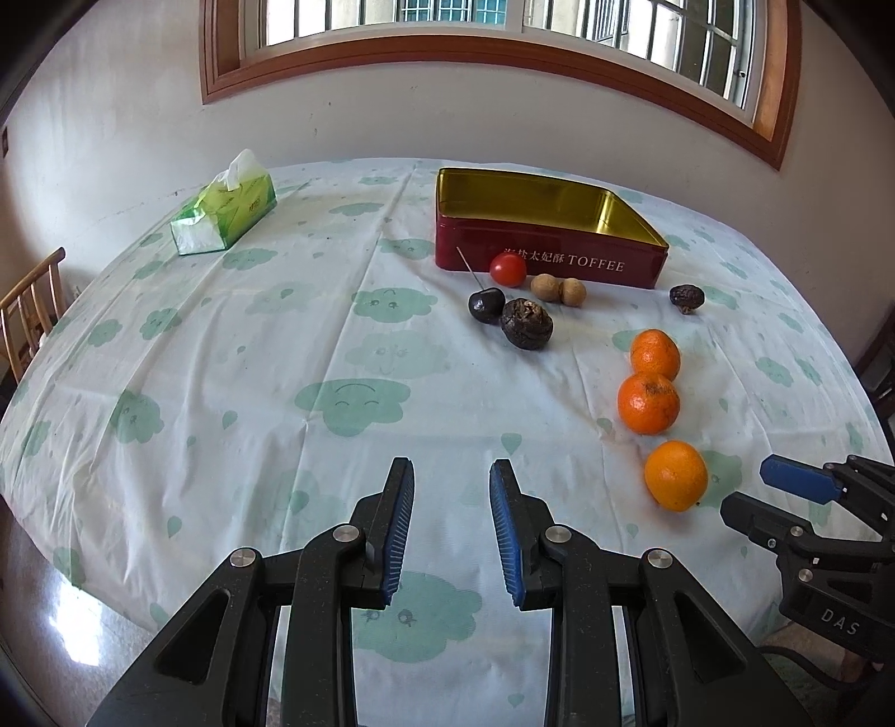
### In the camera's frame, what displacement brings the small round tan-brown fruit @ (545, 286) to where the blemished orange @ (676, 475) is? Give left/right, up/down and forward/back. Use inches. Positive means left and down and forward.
[-1.7, +4.9, -4.5]

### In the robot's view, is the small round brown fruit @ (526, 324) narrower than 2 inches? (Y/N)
Y

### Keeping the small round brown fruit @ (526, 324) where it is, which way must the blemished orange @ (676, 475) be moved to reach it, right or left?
left

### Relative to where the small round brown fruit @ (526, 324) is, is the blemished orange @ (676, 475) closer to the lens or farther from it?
closer

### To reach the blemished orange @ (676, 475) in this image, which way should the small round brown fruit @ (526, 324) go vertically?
down

